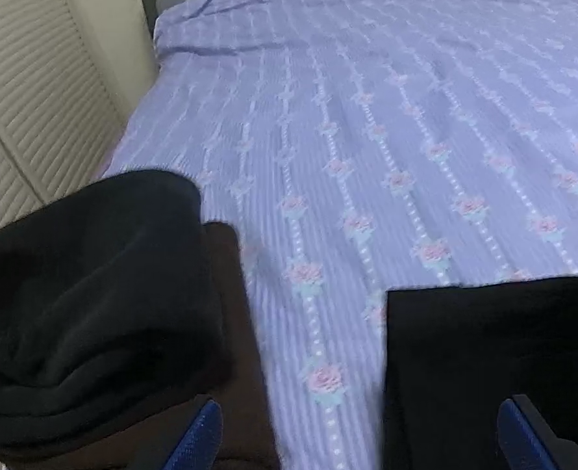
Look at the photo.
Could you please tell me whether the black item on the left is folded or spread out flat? The black item on the left is folded.
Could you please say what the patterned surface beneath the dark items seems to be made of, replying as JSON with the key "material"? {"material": "fabric"}
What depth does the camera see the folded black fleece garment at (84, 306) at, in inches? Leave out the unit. 8
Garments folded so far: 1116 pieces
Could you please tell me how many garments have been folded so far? 1116 pieces
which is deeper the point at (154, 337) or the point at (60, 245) point at (60, 245)
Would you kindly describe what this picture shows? Dark, soft-looking items rest on a pale bluish surface patterned with flowers and lines, with the tips of a gripper visible at the bottom edge.
